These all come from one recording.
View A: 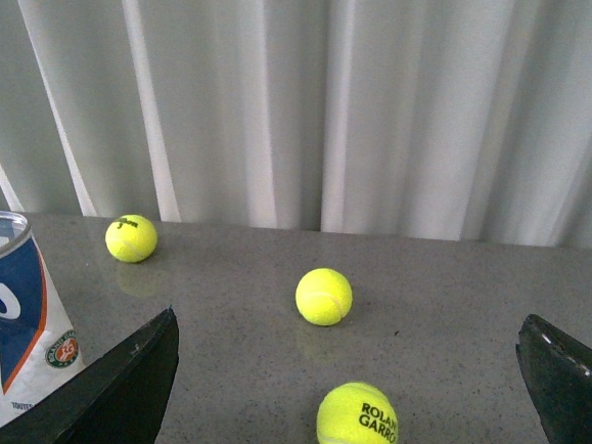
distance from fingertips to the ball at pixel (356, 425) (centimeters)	25.1
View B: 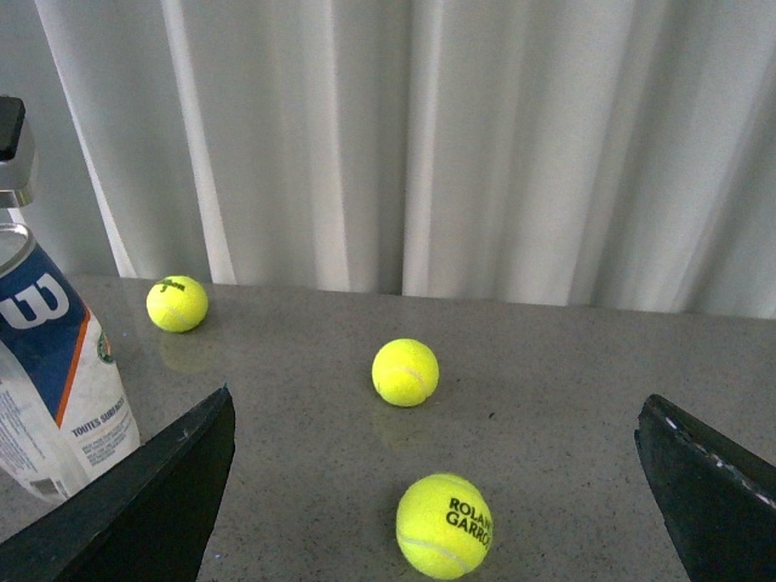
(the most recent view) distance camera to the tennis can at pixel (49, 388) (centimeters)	26.5
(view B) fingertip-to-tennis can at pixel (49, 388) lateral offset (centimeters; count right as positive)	-19.7
